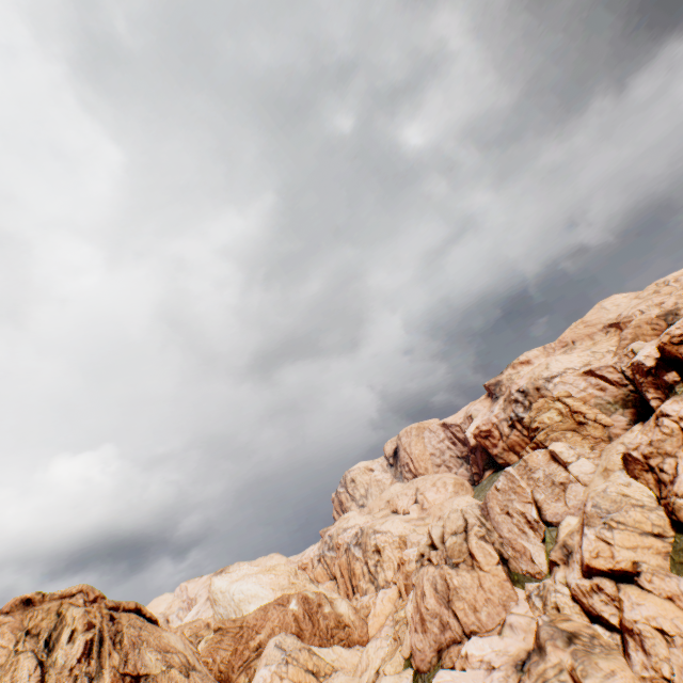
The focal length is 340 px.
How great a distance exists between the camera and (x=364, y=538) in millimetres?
77562

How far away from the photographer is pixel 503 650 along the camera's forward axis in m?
24.5

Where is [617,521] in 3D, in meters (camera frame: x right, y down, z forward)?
(18.91, 12.32, 23.41)

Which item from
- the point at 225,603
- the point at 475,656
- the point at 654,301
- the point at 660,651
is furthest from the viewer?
the point at 654,301

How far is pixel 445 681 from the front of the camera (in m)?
23.0

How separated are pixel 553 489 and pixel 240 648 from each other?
1728 inches

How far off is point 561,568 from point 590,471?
8.66m

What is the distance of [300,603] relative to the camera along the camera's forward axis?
50094mm

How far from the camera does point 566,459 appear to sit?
31.7 meters

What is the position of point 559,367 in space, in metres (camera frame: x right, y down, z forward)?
(50.57, 6.06, 79.12)

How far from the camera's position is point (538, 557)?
28906 millimetres

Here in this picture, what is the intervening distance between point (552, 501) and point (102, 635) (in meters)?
46.8

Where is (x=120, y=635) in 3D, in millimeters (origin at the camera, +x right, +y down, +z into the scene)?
(-23708, 31478, 36562)

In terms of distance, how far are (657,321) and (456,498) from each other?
6095 centimetres

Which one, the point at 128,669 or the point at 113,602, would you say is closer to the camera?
the point at 128,669

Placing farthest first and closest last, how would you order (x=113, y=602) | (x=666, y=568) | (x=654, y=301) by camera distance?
(x=654, y=301), (x=113, y=602), (x=666, y=568)

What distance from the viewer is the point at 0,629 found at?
3170cm

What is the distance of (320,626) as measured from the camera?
49.1 meters

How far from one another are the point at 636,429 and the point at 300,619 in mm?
48282

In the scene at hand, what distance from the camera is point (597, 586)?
22625mm

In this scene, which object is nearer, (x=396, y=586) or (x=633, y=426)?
(x=633, y=426)

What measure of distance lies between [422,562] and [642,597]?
2013 cm

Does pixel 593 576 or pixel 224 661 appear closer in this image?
pixel 593 576
